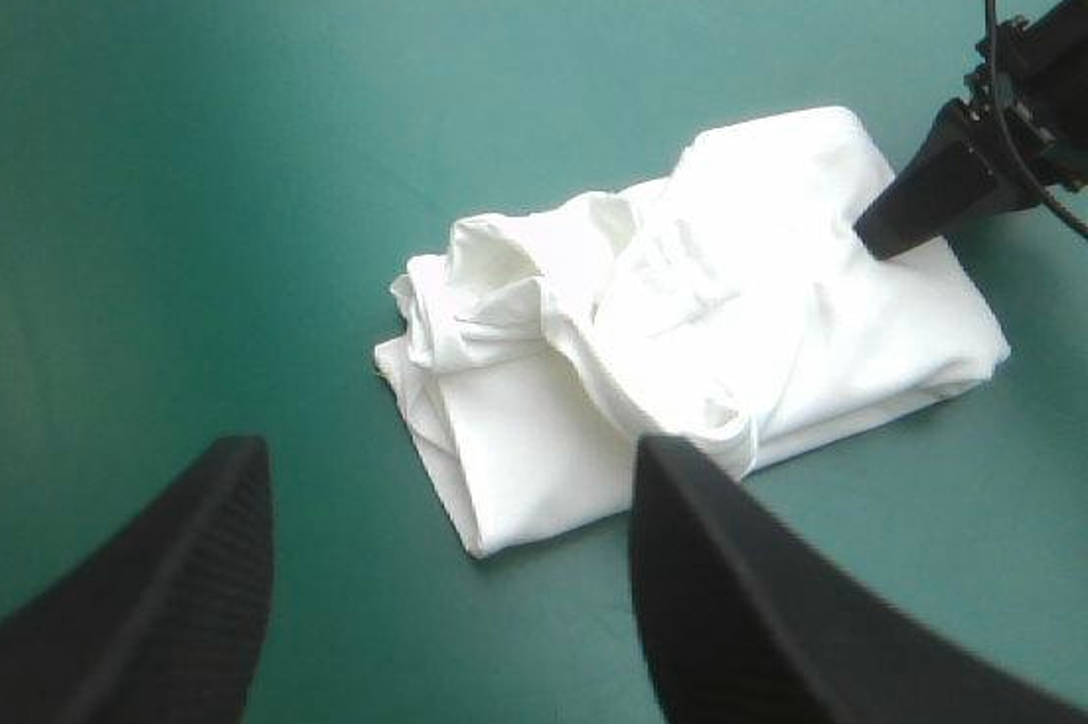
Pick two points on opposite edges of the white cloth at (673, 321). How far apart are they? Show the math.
Actual span ≈ 23.4 cm
Edges: (406, 417), (867, 252)
Apparent span = √((867 - 406)² + (417 - 252)²) = 490 px
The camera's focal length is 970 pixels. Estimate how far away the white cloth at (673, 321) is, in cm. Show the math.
Distance = focal length × actual span / apparent span = 970 × 23.4 / 490 = 46.3 cm
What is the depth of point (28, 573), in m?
0.45
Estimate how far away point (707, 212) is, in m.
0.47
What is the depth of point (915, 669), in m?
0.07
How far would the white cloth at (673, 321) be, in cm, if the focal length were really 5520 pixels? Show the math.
Distance = focal length × actual span / apparent span = 5520 × 23.4 / 490 = 263.6 cm
